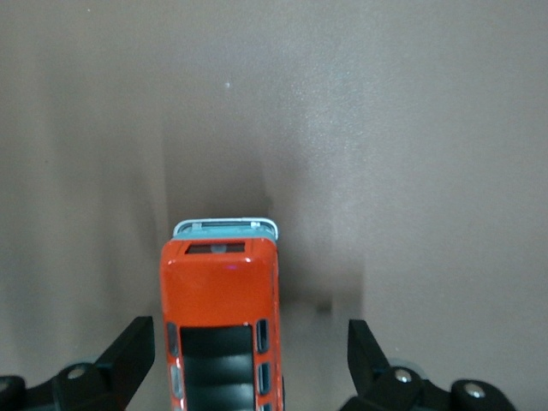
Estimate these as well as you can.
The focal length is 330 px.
Depth estimate for the spot at column 248, row 129, please. Measure in cm. No need to be exact. Format: JSON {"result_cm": 17}
Distance of the spot at column 465, row 50 from the lens in cm? No need to be exact. Format: JSON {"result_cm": 16}
Now determine: the bus seen at column 223, row 329 or the spot at column 318, row 319, which is farther from the camera? Format: JSON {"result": "spot at column 318, row 319"}
